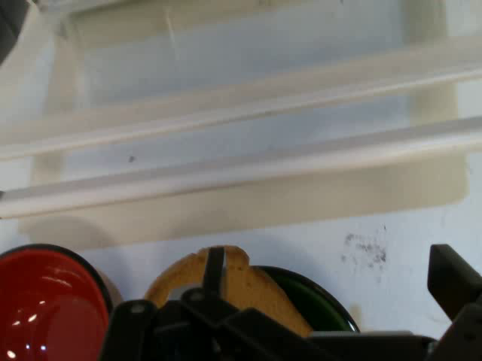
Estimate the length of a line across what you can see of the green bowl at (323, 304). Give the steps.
Actual span ~ 2.3 cm
Edge pixels: (296, 308), (320, 286)
Span in the image = sqrt((320 - 296)**2 + (308 - 286)**2) = 33 px
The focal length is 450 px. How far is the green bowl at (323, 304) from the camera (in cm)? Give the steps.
Depth = focal length * actual span / span in the image = 450 * 2.3 / 33 = 31.4 cm
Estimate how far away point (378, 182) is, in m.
0.39
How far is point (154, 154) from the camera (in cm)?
44.9
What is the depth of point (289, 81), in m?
0.28
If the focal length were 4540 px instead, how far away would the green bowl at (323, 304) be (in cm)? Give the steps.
Depth = focal length * actual span / span in the image = 4540 * 2.3 / 33 = 316.4 cm
